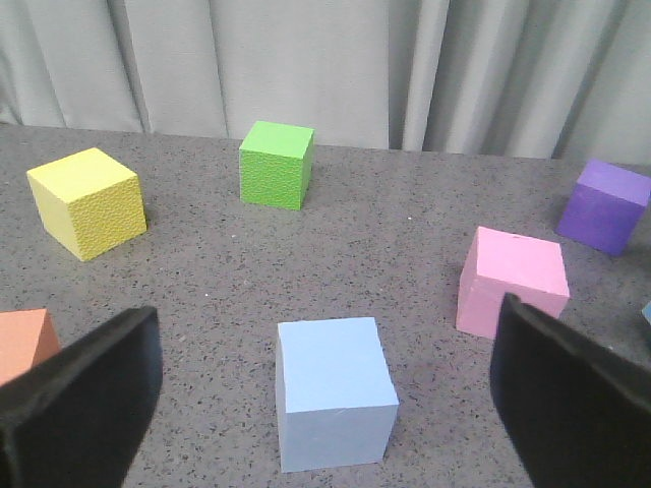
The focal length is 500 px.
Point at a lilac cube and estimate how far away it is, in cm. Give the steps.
Location: (608, 200)
Edge pixels: (589, 245), (622, 169)
Size in the image = √((622 - 589)² + (245 - 169)²) = 83 px
Real size ≈ 7.9 cm
Distance from the camera = focal length · real size / size in the image = 500 · 7.9 / 83 = 47.6 cm
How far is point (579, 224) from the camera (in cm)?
47.9
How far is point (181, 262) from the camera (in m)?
0.42
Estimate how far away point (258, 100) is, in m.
0.58
